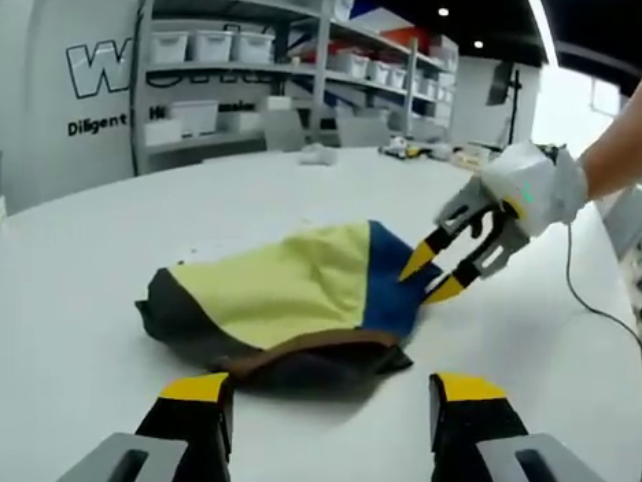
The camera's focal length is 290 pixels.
The surface at column 446, row 235 and the surface at column 531, row 80: which one is nearer to the camera?
the surface at column 446, row 235
How far off is the surface at column 450, row 338 from whoever took this picture?
0.27 meters
Measure the surface at column 423, row 107 to the surface at column 291, row 91, straight line.
2.55 meters
